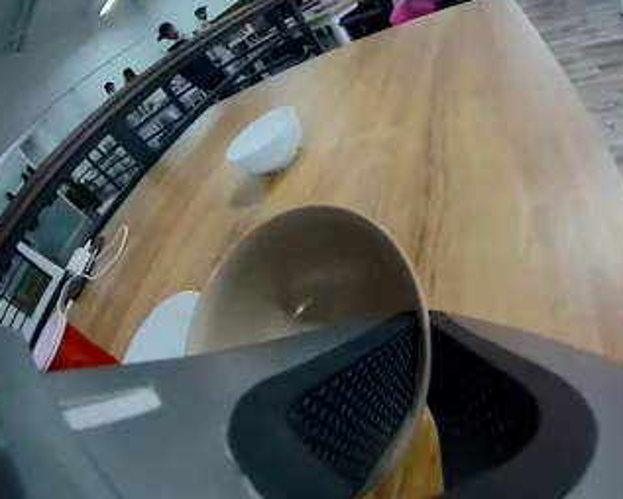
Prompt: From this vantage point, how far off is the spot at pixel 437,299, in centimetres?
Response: 16.3 centimetres

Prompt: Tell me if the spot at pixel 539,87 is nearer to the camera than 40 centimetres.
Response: yes

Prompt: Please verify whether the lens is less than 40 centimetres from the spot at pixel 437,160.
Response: yes

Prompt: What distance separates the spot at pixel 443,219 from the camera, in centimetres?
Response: 18.9 centimetres

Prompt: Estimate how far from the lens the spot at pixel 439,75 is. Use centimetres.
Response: 30.3 centimetres

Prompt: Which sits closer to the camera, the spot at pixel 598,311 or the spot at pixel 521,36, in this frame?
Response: the spot at pixel 598,311

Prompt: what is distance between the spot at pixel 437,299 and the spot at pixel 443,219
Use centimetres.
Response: 5.9 centimetres

